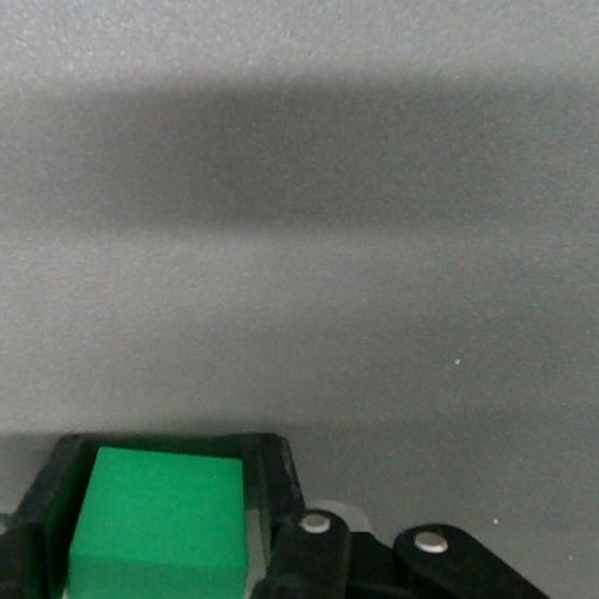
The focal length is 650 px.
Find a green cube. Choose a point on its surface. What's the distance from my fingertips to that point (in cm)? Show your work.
Where the fingertips would meet: at (174, 503), depth ≈ 16.4 cm
Green cube: at (160, 544), depth ≈ 12.9 cm
Ahead = object depth - fingertip depth = 12.9 - 16.4 = -3.5 cm
Right of the fingertips ≈ -0.1 cm
Down from the fingertips ≈ -0.5 cm
Straight-line distance = √(ahead² + right² + down²) = √((-3.5)² + (-0.1)² + (-0.5)²) = 3.5 cm
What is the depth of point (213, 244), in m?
0.134
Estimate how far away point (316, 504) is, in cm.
14.9
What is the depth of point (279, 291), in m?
0.137
